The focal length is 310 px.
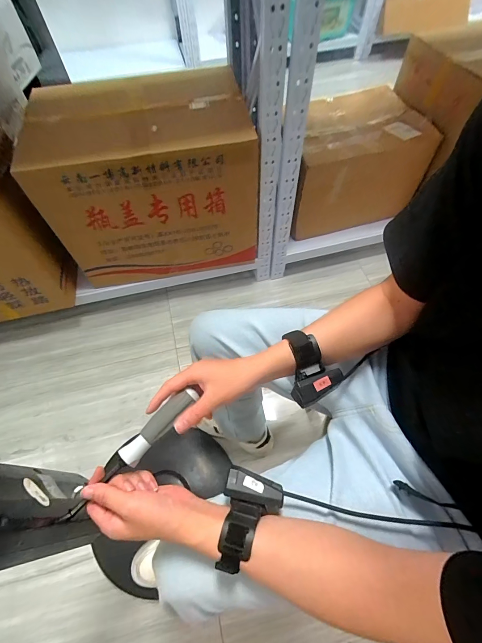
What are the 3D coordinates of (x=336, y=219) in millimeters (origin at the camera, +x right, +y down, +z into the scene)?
(340, -364, 1113)

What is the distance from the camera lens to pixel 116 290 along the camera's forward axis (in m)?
1.16

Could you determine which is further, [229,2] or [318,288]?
[318,288]

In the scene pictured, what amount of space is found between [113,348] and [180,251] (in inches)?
18.30

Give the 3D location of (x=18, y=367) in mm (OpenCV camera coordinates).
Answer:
(-827, 172, 1155)

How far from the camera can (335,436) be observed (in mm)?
460

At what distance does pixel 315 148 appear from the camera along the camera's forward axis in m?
0.93

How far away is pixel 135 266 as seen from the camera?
1.06 metres

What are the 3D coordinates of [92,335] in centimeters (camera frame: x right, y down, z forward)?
(-57.5, 5.5, 120.5)

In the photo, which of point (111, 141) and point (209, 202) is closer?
point (209, 202)

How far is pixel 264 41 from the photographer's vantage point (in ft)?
1.95

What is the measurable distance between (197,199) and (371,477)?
765 mm

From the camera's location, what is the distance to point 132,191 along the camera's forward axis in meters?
0.81

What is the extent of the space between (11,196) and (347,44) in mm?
2151

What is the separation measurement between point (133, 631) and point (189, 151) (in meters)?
1.18

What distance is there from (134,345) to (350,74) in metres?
2.27

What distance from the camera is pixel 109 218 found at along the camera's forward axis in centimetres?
87.8

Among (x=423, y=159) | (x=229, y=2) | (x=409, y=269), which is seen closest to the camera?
(x=409, y=269)

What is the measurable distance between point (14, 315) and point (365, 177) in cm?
128.3

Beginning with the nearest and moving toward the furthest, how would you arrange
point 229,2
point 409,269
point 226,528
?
point 226,528 < point 409,269 < point 229,2

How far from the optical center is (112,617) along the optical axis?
2.580 ft

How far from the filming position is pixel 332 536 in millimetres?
328

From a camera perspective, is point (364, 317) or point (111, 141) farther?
point (111, 141)
